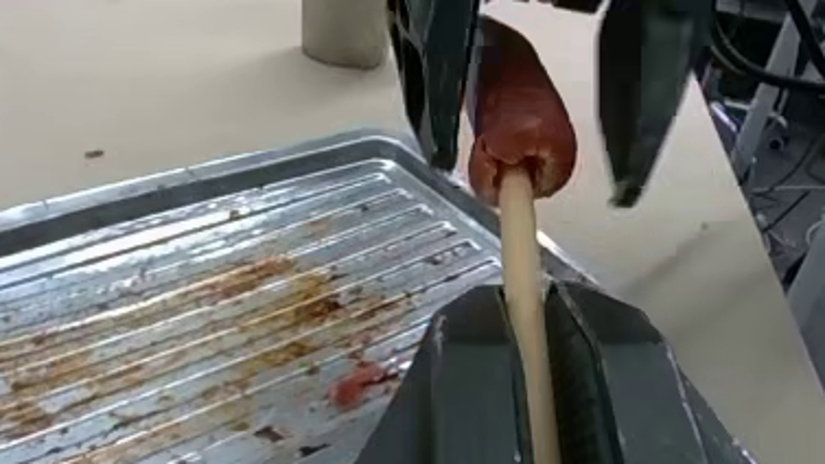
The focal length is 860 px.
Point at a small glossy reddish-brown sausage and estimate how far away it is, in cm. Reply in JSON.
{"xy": [521, 123], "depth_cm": 12.3}
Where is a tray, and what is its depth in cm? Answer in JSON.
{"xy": [31, 399], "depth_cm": 21.9}
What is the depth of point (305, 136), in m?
0.389
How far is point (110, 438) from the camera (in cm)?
21.3
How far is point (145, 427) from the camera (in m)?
0.218
